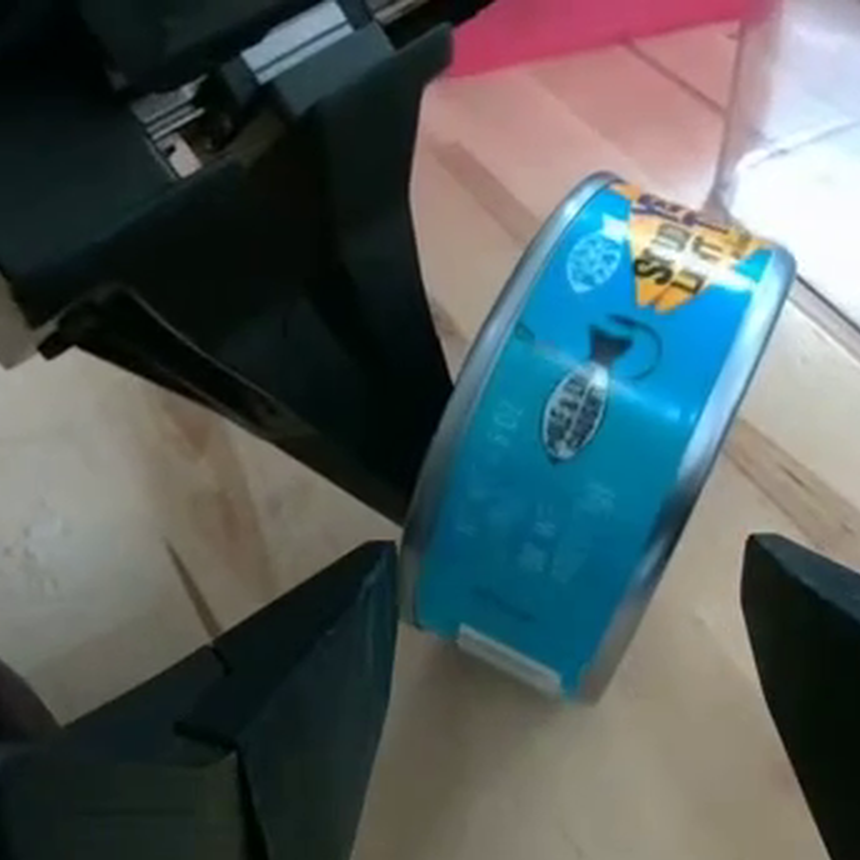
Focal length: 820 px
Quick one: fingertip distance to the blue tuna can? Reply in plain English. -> Something like 1.4 centimeters.
